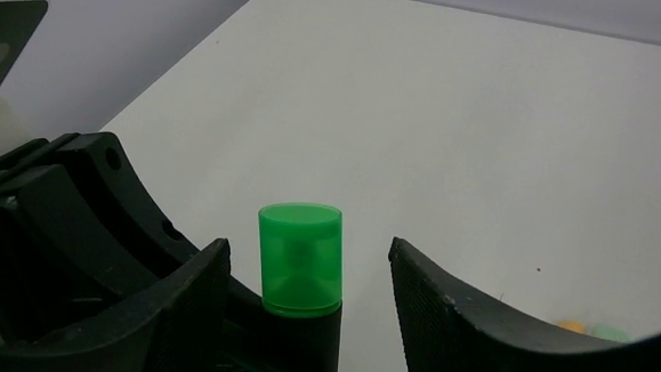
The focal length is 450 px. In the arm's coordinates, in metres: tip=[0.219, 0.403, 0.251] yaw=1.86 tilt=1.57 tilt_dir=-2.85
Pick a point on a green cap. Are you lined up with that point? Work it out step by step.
Green cap: at (299, 233)
Going straight down, the gripper lands at: (308, 251)
Offset right in the image ≈ 0.000 m
Offset up in the image ≈ -0.003 m
Image right, in the arm's axes = (cos(yaw), sin(yaw)) = (cos(1.86), sin(1.86)) = (-0.285, 0.958)
Image up, in the arm's axes = (-sin(yaw), cos(yaw)) = (-0.958, -0.285)
Move = offset right × image right + offset up × image up = 0.000 × (-0.285, 0.958) + (-0.003) × (-0.958, -0.285) = (0.003, 0.001) m
Target = tip + move = (0.219, 0.403) + (0.003, 0.001) = (0.222, 0.404) m
Length of the move = √(0.003² + 0.001²) = 0.003 m
Lined up (within 0.02 m)? 0.003 < 0.02, so yes
